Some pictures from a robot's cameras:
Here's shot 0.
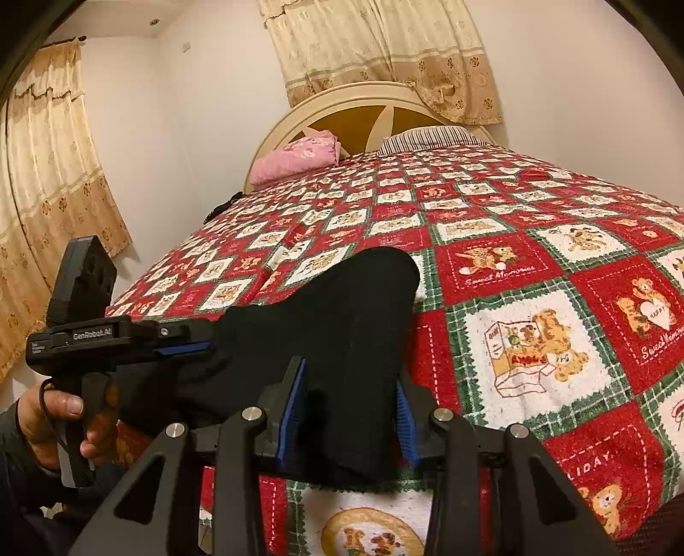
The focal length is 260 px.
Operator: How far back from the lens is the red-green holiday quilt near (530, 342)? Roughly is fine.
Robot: ~11 centimeters
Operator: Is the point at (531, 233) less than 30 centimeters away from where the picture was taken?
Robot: yes
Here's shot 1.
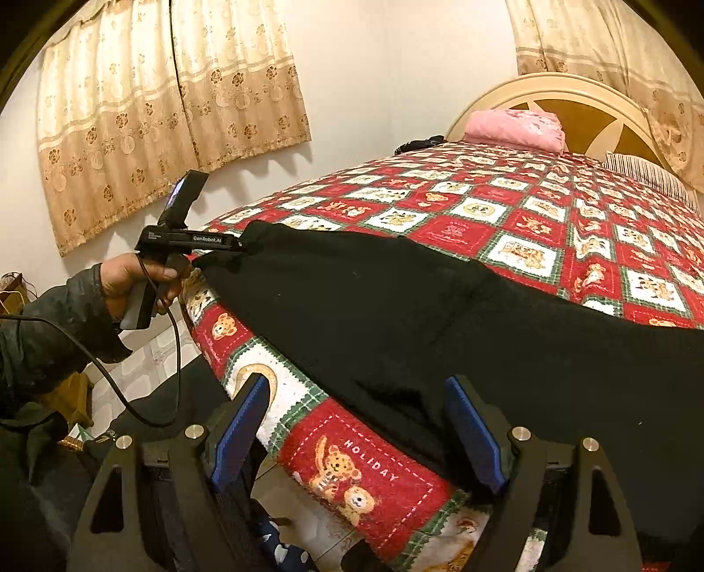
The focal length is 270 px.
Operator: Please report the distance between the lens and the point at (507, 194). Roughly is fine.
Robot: ~40 centimeters
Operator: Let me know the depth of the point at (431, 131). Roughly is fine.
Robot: ~175 centimeters
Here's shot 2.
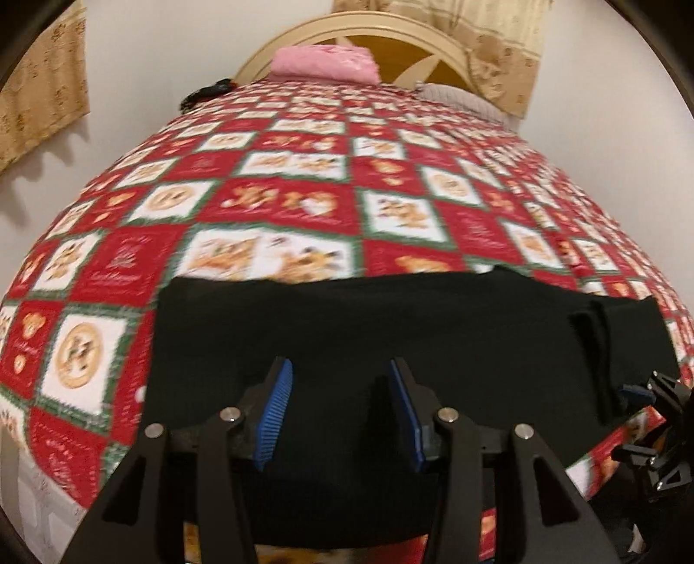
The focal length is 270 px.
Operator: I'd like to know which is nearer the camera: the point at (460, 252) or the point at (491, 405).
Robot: the point at (491, 405)
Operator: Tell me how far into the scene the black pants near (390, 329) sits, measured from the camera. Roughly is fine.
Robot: ~15 centimeters
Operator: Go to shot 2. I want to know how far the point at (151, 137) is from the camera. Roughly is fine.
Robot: ~43 centimeters
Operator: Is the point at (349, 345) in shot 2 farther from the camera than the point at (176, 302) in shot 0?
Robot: no
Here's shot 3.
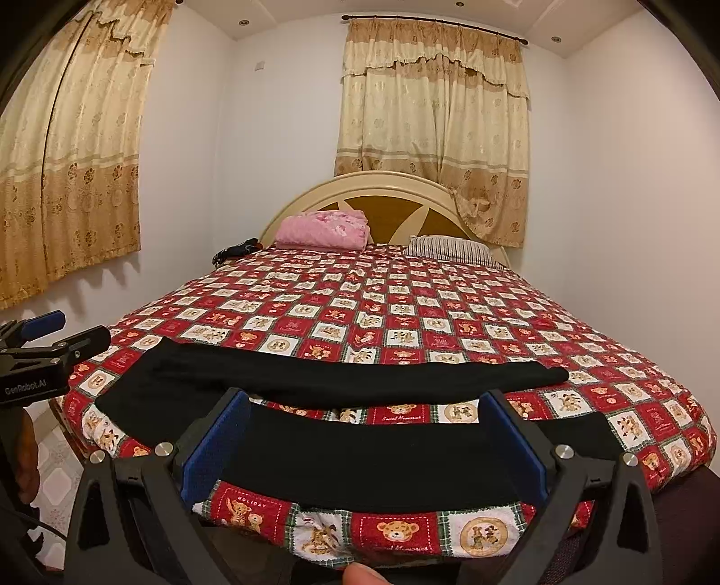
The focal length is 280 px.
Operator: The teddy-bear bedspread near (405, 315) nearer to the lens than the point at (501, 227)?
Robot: yes
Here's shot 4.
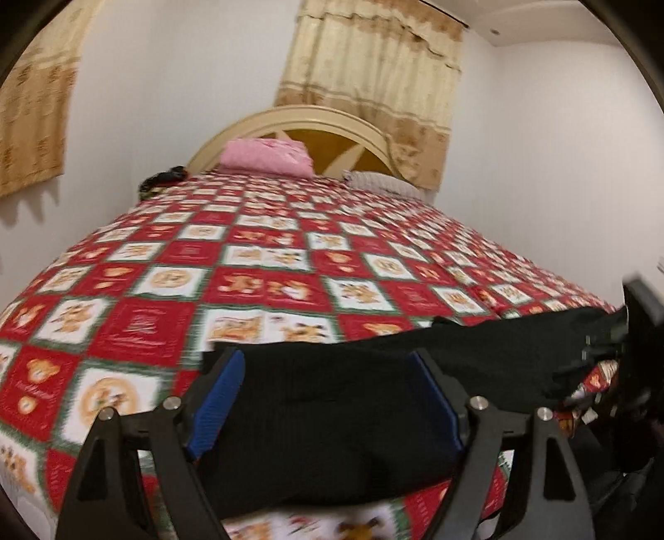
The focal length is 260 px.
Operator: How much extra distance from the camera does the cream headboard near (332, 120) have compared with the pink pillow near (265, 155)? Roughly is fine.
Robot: ~29 centimeters
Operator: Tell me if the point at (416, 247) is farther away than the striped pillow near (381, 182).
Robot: no
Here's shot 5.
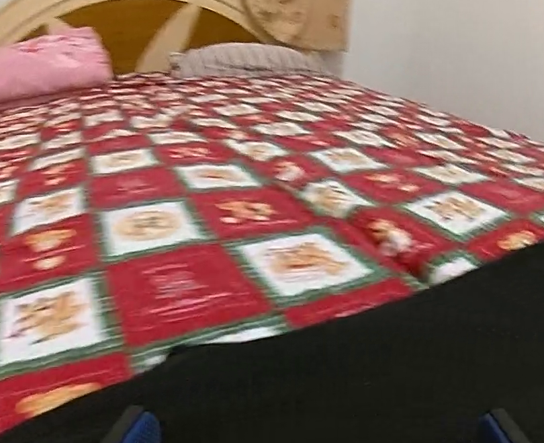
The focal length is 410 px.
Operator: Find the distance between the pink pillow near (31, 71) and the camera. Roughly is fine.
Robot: ~116 centimeters
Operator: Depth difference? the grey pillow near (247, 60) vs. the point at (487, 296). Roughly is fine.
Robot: ~135 centimeters
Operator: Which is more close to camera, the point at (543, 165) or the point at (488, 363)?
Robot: the point at (488, 363)
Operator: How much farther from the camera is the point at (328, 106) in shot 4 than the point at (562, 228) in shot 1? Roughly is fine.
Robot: 128 centimeters
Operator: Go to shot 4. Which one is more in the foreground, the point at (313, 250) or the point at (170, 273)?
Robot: the point at (170, 273)
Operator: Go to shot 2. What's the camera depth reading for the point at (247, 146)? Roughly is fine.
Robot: ~34 centimeters
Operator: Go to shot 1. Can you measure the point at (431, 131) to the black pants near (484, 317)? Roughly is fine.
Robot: ~215 centimeters
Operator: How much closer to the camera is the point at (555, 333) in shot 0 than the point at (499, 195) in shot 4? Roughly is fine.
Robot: 164 centimeters
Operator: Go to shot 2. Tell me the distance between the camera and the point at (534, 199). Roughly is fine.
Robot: ~37 centimeters
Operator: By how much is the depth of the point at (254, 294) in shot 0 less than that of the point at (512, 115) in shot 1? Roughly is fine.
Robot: 67 centimeters
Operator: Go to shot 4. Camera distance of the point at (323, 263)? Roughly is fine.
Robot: ~41 centimeters
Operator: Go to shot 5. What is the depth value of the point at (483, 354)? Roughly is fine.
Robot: ~19 centimeters
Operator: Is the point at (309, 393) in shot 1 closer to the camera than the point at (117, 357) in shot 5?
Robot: yes
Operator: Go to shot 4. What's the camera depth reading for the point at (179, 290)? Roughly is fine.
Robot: ~27 centimeters
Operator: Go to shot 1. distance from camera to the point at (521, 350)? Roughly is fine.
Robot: ~14 centimeters
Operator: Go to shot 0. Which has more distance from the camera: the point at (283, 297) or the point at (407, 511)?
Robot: the point at (283, 297)
